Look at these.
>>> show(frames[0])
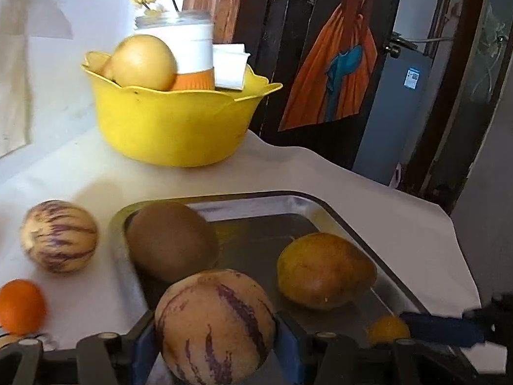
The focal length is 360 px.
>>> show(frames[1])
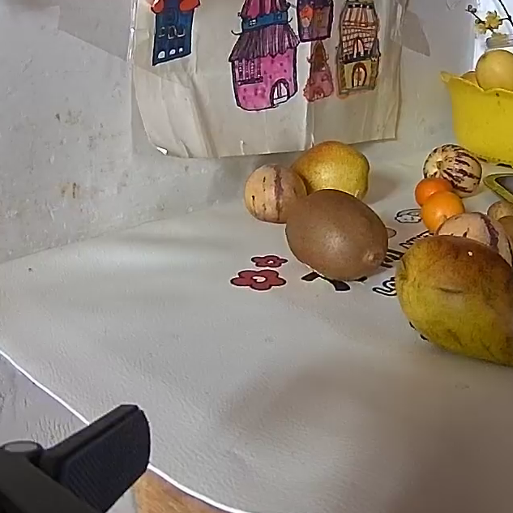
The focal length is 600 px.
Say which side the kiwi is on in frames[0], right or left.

left

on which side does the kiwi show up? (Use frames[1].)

right

